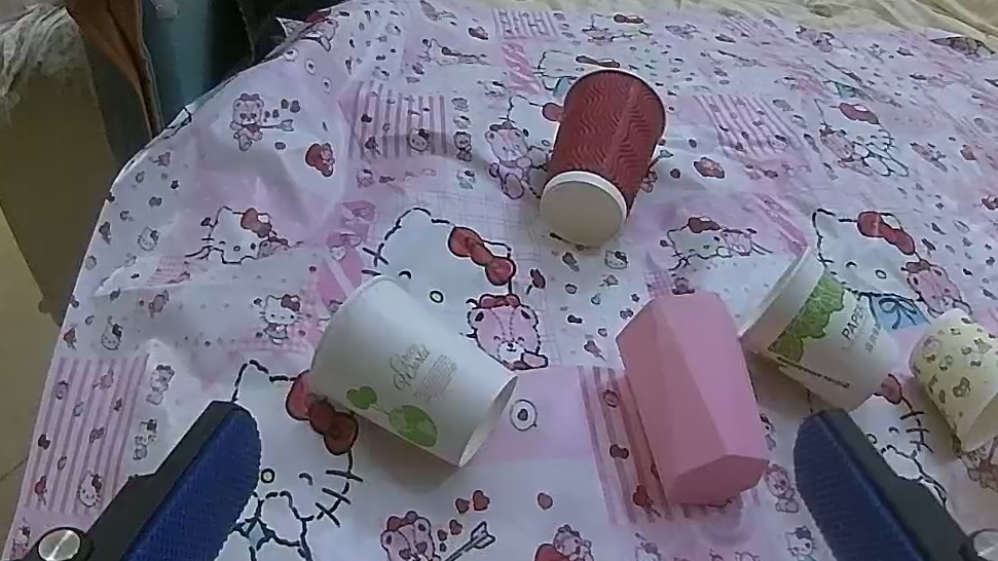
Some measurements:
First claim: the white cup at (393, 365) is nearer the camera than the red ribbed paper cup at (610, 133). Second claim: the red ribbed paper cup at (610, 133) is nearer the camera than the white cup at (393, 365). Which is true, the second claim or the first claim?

The first claim

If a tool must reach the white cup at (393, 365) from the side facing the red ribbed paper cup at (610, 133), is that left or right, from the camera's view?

Right

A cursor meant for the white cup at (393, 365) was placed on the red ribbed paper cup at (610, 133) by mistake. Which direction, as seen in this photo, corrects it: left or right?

Left

